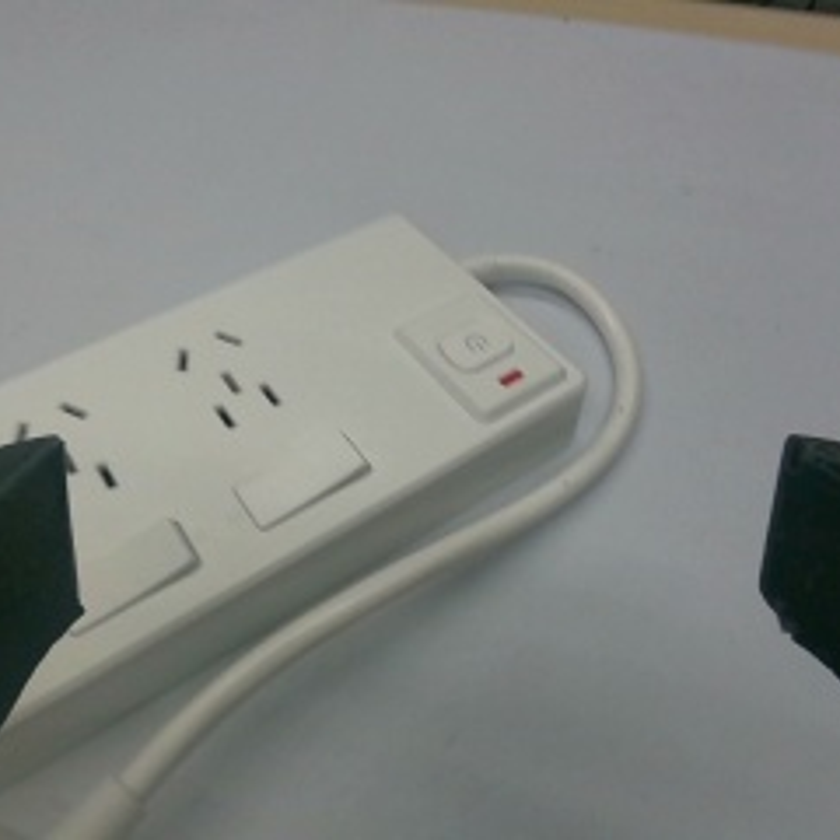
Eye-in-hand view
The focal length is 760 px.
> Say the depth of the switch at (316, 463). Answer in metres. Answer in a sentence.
The switch at (316, 463) lies at roughly 0.178 m from the camera.
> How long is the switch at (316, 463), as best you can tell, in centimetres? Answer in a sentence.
The estimate for the length of the switch at (316, 463) is 2.9 cm.
